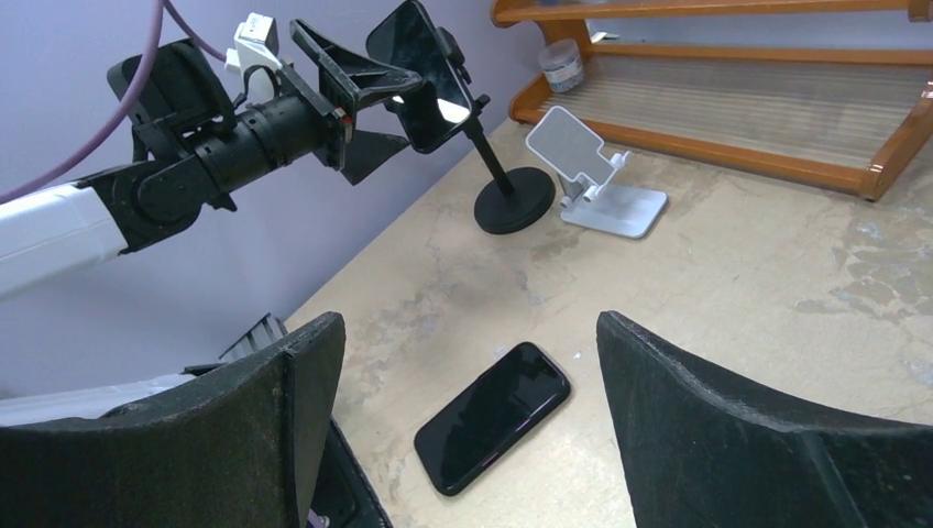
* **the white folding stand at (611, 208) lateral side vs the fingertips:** right
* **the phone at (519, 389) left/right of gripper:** right
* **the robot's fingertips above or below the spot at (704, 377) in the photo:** above
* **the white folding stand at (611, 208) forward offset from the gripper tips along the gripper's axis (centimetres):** 31.1
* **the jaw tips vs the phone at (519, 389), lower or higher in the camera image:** higher
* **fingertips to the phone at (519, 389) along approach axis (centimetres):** 10.8
